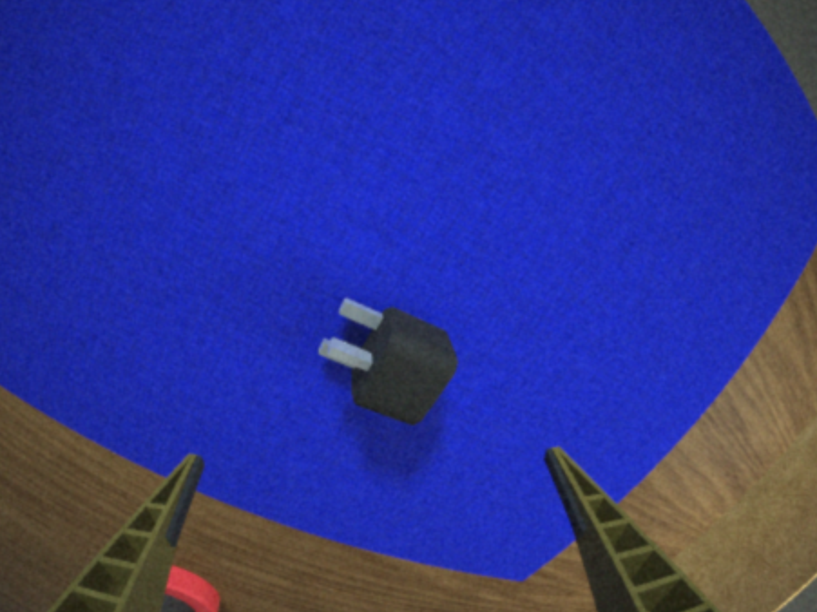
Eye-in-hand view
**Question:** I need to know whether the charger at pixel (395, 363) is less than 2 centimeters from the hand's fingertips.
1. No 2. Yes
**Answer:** 1

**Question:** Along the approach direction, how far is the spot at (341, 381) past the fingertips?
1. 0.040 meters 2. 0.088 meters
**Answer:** 2

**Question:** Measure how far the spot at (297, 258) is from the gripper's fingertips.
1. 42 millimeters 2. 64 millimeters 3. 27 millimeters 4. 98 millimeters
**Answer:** 4

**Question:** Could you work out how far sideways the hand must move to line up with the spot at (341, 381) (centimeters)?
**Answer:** left 1.5 centimeters

